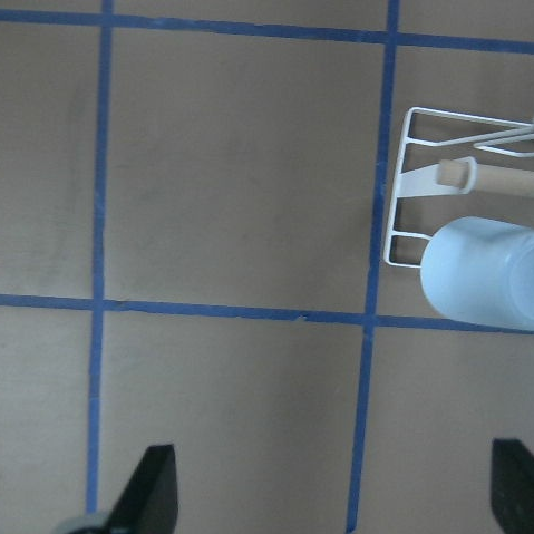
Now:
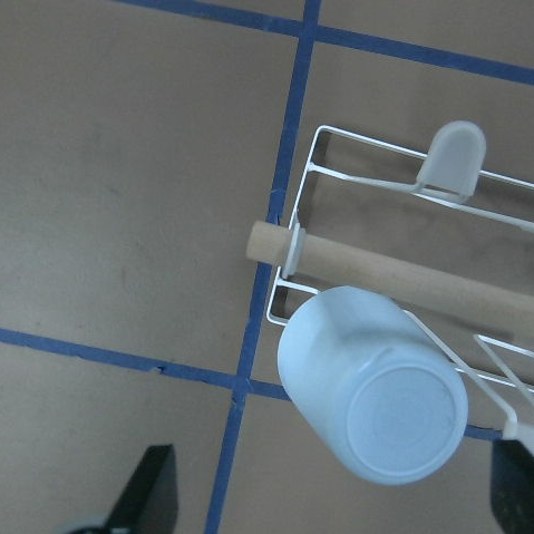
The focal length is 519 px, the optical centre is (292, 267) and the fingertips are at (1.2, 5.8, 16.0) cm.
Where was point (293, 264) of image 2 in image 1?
[473, 182]
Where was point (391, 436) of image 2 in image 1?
out of view
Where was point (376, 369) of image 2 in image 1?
[523, 250]
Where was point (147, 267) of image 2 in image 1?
[286, 237]
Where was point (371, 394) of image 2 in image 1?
[522, 268]
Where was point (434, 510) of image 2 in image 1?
[532, 395]
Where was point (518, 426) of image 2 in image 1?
out of view
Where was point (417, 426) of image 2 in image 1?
out of view
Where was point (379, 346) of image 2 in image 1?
[521, 236]
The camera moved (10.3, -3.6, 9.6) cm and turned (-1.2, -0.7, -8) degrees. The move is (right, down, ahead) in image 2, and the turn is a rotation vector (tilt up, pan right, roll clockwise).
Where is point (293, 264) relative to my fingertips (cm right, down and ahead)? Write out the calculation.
In image 1: (473, 182)
Lens distortion: small
With the camera's turn undone = (473, 182) rotated by (1.2, 0.7, 8) degrees = (492, 197)
Disparity in x = 492 - 293 = 199 px
Pixels from centre = 492 - 292 = 200 px
Depth = (focal length * move right - pixels from centre * move ahead) / disparity = (519 * 10.3 - 200 * 9.6) / 199 = (5345.7 - 1920) / 199 = 3425.7 / 199 = 17.2 cm
Right of the camera = (x - centre x) * depth / focal length = (293 - 292) * 17.2 / 519 = 0.0 cm
Down from the camera = (y - centre y) * depth / focal length = (264 - 267) * 17.2 / 519 = -0.1 cm
From the fingertips = (right, down, depth) - fingertips = (0.0, -0.1, 17.2) - (1.2, 5.8, 16.0) = (-1.2, -5.9, 1.2) cm
Between the fingers? no
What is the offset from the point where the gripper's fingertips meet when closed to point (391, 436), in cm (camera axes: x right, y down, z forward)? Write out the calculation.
In image 1: out of view, so can't triangulate
Depth ≈ 20.0 cm
Right of the camera = (x - centre x) * depth / focal length = (391 - 292) * 20.0 / 519 = 3.8 cm
Down from the camera = (y - centre y) * depth / focal length = (436 - 267) * 20.0 / 519 = 6.5 cm
From the fingertips = (right, down, depth) - fingertips = (3.8, 6.5, 20.0) - (1.2, 5.8, 16.0) = (2.6, 0.7, 4.0) cm
Between the fingers? no
